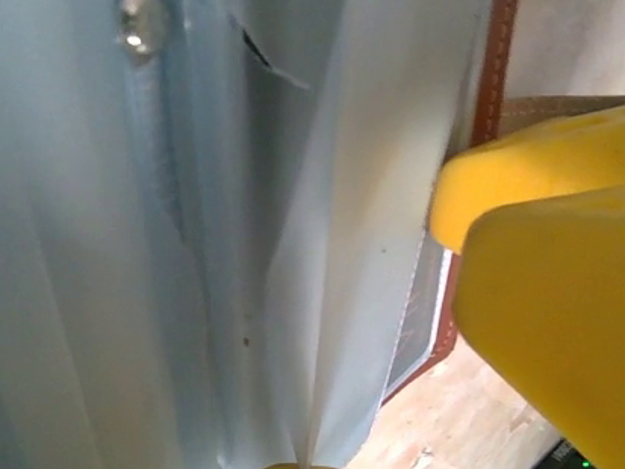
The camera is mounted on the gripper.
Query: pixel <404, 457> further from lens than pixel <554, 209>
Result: yes
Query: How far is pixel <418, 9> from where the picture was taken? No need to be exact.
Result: 93 mm.
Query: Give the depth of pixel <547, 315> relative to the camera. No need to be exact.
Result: Somewhere near 62 mm.
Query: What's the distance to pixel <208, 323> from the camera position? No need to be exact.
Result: About 88 mm.
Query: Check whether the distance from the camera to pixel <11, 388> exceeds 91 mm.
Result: no
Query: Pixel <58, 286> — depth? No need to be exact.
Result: I'd say 69 mm.
